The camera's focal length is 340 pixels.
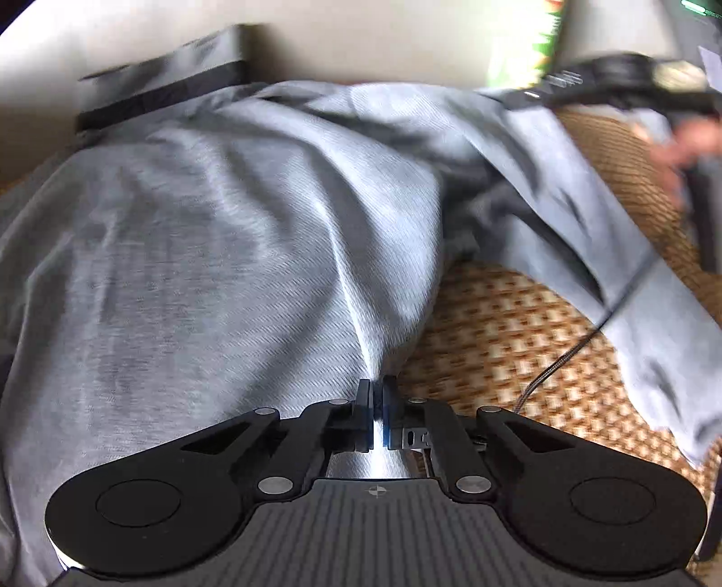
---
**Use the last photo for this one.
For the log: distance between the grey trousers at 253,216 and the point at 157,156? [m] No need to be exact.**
about 0.12 m

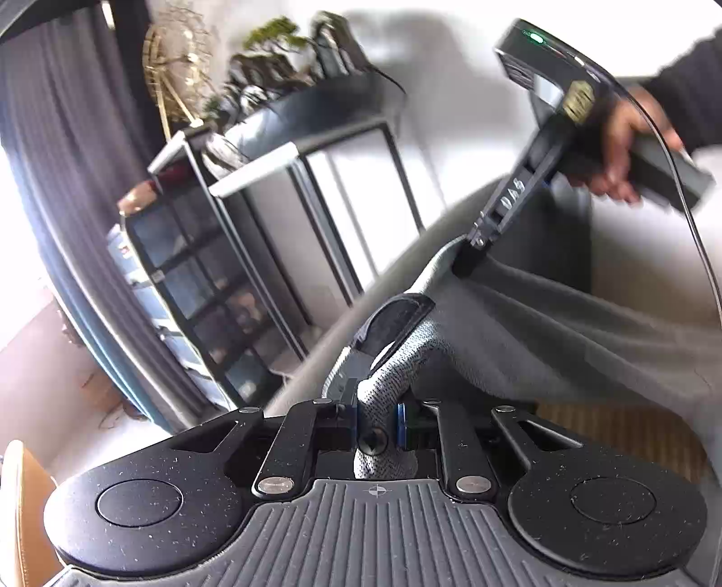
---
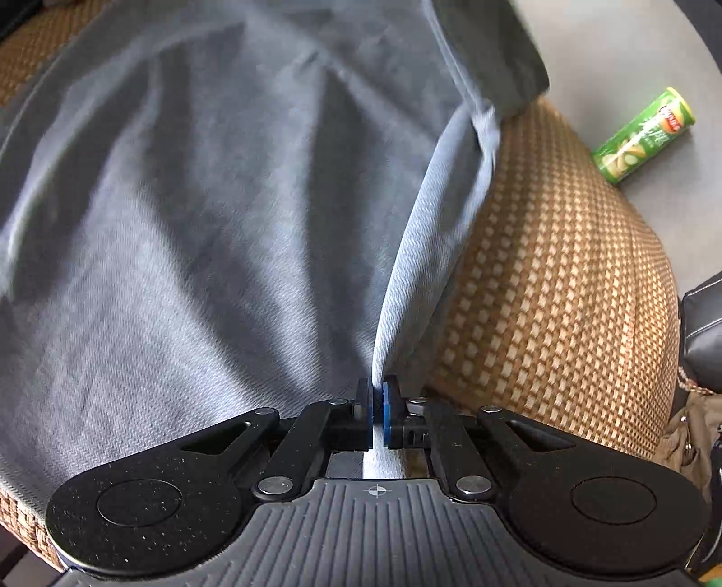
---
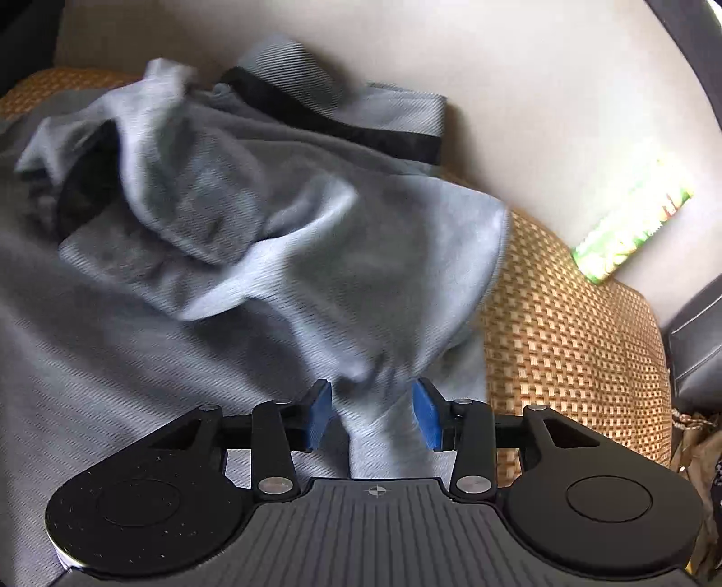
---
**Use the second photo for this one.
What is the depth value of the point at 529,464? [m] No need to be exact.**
about 0.06 m

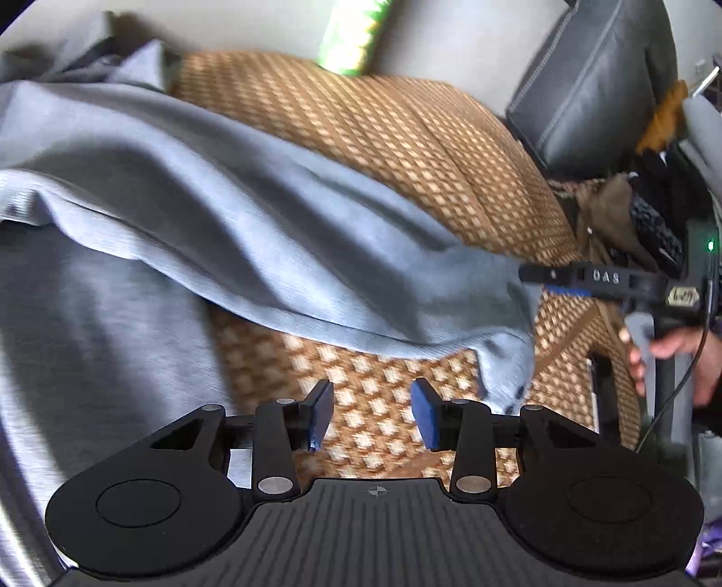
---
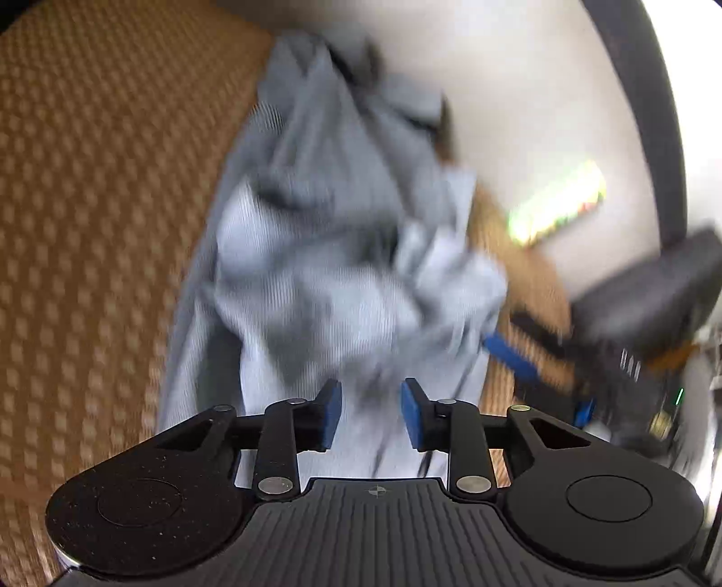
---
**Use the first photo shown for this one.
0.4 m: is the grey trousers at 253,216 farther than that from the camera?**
nope

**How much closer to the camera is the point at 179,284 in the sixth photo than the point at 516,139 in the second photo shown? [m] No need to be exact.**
0.52 m

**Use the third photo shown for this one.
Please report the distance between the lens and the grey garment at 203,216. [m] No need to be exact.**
about 0.17 m

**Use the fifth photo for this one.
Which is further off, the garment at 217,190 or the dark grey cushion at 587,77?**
the dark grey cushion

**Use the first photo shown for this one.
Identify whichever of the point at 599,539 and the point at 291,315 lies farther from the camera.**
the point at 291,315

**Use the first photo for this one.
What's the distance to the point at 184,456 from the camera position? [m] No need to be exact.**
about 0.06 m

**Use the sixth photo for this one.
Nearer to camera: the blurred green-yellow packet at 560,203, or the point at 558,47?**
the point at 558,47

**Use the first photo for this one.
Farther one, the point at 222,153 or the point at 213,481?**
the point at 222,153

